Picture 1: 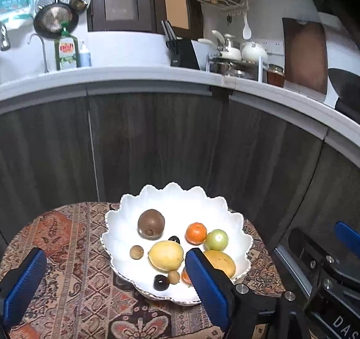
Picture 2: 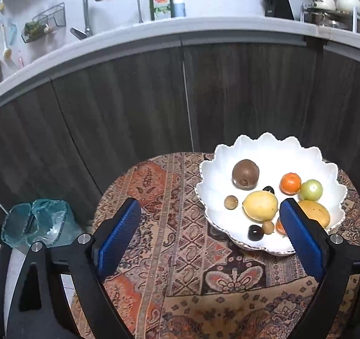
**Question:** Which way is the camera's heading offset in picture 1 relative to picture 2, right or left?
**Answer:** right

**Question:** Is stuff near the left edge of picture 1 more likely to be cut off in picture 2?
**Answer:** no

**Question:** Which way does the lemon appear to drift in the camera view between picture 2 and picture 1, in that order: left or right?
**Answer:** left

